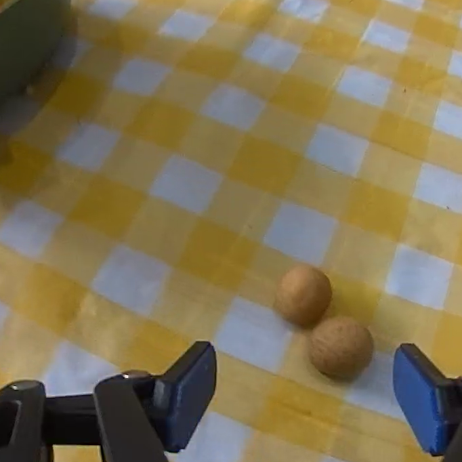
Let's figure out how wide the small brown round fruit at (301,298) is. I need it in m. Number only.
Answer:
0.023
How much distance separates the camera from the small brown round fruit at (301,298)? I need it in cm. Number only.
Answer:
21.5
